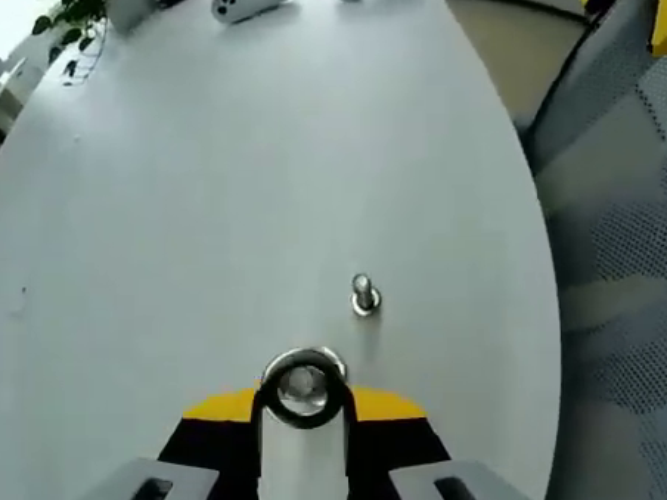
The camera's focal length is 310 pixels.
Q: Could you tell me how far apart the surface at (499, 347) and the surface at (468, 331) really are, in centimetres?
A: It comes to 2.7 centimetres.
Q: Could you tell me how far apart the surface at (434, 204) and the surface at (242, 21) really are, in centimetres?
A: It comes to 41.0 centimetres.
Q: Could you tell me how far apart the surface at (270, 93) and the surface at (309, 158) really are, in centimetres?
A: It comes to 10.4 centimetres.
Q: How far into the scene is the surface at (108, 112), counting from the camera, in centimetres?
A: Maybe 35.8 centimetres.
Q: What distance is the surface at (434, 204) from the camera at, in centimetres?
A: About 22.6 centimetres.
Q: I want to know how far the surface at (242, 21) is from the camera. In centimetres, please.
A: That's 37.5 centimetres.
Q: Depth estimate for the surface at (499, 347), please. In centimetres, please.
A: Somewhere near 18.6 centimetres.
